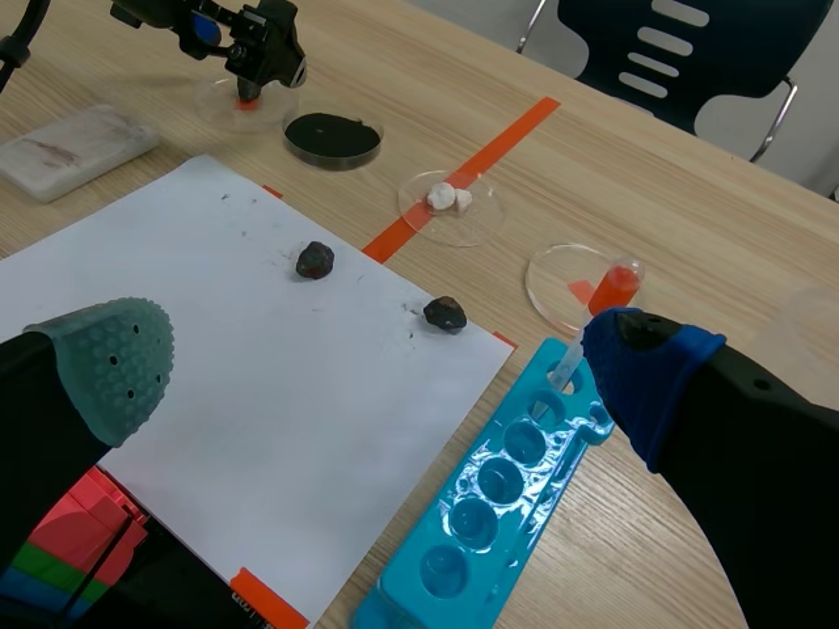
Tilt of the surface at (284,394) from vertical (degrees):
90
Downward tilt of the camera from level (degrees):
53
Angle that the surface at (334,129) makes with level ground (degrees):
1
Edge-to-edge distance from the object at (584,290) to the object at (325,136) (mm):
201
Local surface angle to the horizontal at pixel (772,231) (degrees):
0
